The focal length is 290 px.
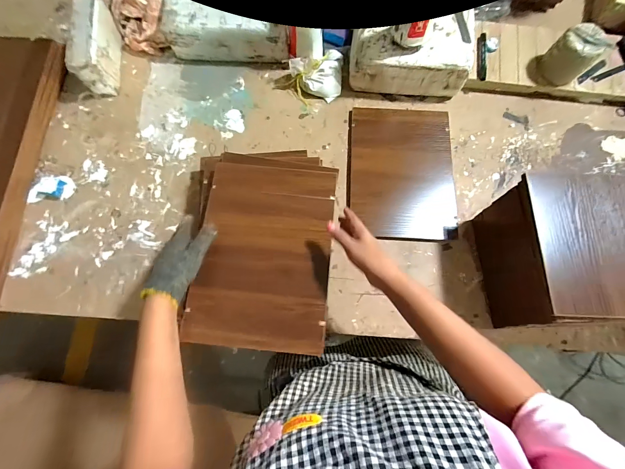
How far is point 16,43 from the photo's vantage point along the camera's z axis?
70.1cm

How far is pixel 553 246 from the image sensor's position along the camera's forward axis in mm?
478

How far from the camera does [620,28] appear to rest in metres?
0.822

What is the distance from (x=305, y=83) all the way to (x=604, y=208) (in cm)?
65.6

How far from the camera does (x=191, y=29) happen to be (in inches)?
26.68

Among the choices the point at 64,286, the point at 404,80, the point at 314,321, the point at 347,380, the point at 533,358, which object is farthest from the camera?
the point at 533,358

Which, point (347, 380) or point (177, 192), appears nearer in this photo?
point (347, 380)

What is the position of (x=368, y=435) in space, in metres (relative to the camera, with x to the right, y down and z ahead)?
(0.051, 0.183, 0.267)

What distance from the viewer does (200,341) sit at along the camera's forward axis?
18.79 inches

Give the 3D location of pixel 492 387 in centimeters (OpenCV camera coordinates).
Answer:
(21.7, 18.5, 35.4)

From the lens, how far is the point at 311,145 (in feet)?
2.343

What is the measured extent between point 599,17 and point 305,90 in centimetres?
87.1

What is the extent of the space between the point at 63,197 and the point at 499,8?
3.950 feet

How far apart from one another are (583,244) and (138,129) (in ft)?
3.078

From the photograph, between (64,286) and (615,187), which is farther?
(64,286)

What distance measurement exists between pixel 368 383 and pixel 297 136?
0.560m

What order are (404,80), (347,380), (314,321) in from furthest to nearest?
(404,80)
(314,321)
(347,380)

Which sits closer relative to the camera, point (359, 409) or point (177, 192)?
point (359, 409)

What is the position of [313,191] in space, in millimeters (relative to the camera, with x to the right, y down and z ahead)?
(3, -82, 556)

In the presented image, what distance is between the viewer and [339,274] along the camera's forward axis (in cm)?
62.6

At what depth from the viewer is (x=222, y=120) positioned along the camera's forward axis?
28.51 inches

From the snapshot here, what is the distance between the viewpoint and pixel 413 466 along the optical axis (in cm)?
22.5

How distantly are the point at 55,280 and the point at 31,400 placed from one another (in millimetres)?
1049
